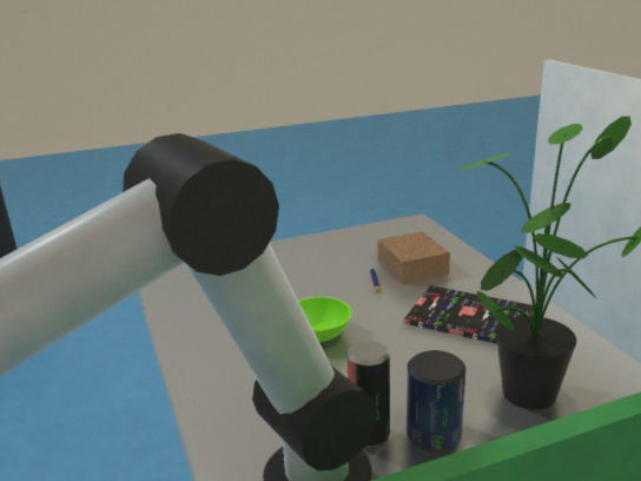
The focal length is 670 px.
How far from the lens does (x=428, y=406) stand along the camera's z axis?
2.679 feet

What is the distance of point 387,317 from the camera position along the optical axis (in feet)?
3.809

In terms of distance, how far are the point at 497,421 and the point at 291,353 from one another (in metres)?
0.386

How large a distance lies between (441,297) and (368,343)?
1.286 ft

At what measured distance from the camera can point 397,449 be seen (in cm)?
85.2

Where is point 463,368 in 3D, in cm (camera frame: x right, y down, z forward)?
(17.9, 16.0, 82.4)

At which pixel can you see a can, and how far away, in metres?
(372, 381), 0.814 metres

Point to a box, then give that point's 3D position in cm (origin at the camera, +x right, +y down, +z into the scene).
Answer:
[412, 257], at (17.6, 3.3, 127.1)

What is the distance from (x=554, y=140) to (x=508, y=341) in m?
0.275

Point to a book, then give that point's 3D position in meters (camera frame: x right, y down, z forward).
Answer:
(460, 314), at (0.241, 0.127, 1.142)

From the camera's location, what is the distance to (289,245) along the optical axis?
57.58 inches

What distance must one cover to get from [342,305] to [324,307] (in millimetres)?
36

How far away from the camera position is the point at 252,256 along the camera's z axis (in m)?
0.572

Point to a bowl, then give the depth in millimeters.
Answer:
[325, 316], 1151 millimeters

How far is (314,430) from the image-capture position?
2.232ft

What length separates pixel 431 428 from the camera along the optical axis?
82.8cm

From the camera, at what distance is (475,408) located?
920 mm

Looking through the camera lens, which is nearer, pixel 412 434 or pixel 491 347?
pixel 412 434

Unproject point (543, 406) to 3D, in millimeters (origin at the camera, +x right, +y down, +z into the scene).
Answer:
(310, 230, 908)

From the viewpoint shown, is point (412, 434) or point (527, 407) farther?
point (527, 407)
